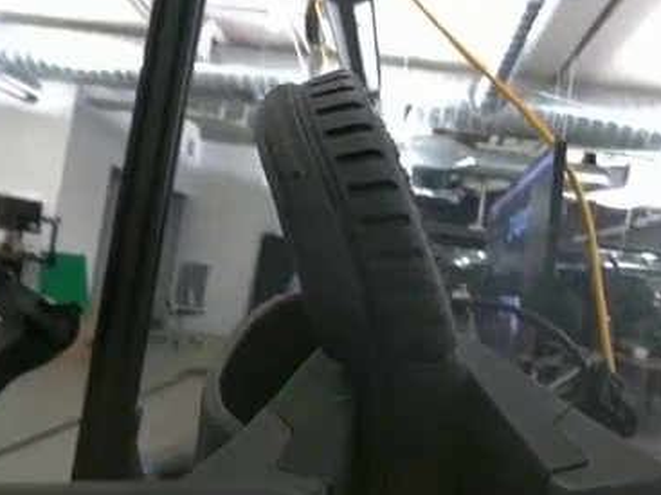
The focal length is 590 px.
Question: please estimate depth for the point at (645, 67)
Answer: It's 416.8 centimeters away.

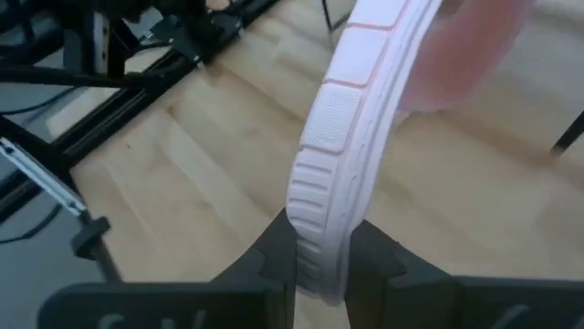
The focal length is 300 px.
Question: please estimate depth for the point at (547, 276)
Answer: It's 28.2 centimeters away.

